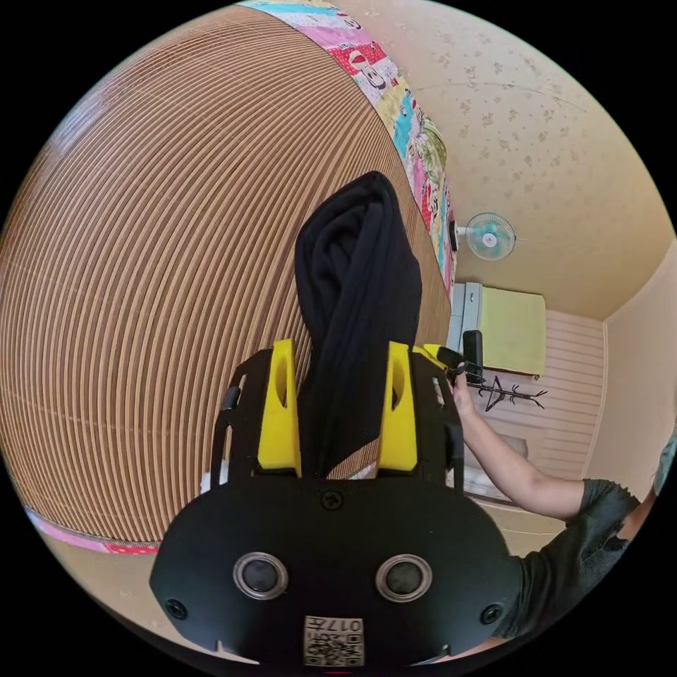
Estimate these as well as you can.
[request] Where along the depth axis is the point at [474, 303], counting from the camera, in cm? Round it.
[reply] 199
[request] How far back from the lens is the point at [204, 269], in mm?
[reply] 147
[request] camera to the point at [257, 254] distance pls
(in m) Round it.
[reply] 0.19
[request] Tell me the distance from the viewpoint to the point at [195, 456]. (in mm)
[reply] 152
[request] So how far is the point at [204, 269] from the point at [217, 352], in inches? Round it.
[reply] 3
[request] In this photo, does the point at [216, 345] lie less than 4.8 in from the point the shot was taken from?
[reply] no
